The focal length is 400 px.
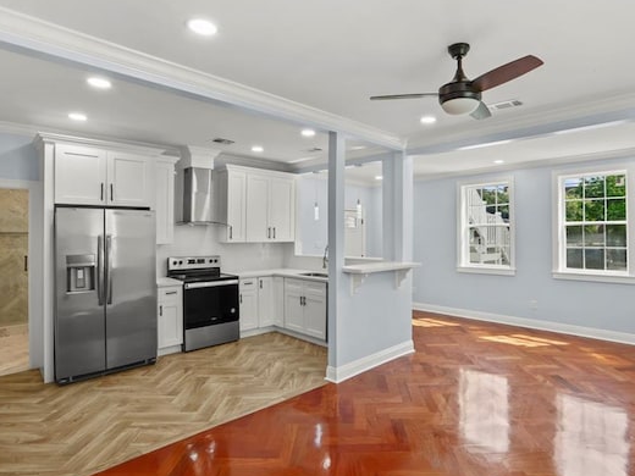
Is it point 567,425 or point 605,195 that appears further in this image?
point 605,195

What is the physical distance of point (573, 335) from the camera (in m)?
5.39

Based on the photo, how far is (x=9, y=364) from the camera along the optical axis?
4.67m

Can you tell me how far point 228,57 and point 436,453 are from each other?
2.93 metres

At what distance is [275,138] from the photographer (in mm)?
4743

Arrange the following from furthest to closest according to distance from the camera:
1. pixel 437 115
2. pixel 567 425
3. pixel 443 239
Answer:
pixel 443 239
pixel 437 115
pixel 567 425

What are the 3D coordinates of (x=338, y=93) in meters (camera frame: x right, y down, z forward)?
(0.18, -1.18, 3.23)

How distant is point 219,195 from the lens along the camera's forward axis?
567 centimetres

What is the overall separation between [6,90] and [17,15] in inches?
57.8

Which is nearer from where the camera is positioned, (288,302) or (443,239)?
(288,302)

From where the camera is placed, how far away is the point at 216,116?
3.94m

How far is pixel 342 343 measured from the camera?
3.93m

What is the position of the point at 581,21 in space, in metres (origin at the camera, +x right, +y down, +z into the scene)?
(1.45, -1.18, 2.09)

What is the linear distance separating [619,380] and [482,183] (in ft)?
12.1

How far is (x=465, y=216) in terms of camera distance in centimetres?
682

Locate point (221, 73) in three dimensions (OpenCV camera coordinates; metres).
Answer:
(-0.68, -1.17, 2.88)

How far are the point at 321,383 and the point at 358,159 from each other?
2.80 metres

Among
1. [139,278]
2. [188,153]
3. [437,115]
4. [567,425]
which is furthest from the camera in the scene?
[188,153]

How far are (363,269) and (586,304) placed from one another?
3.67 m

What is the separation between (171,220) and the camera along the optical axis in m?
5.05

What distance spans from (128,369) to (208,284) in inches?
49.3

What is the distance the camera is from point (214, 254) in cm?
575

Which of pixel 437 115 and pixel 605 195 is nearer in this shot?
pixel 437 115
